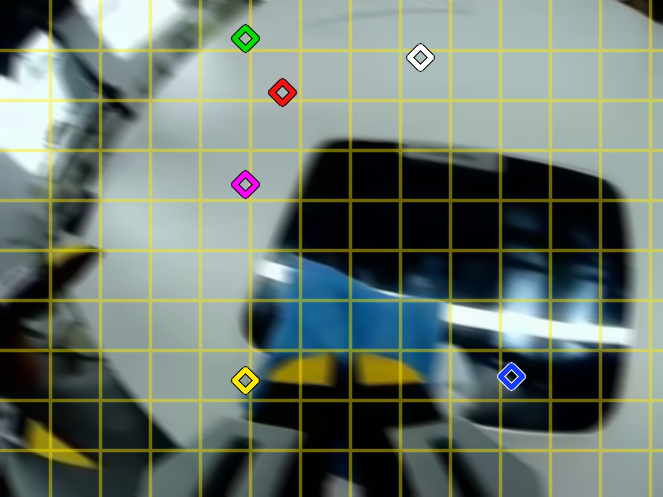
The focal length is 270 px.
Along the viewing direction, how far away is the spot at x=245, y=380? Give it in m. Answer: Approx. 0.149 metres
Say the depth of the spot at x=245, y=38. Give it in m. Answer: Approx. 0.451 metres
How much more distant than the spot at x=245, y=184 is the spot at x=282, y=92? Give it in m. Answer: Approx. 0.048 metres
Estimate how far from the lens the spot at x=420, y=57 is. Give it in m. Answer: Approx. 0.221 metres
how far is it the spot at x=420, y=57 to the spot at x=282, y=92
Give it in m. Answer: Approx. 0.157 metres
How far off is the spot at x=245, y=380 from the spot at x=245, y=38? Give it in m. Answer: Approx. 0.639 metres
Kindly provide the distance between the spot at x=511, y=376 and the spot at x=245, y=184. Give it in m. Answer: Approx. 0.229 metres
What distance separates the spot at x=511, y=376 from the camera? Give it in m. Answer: Approx. 0.100 metres
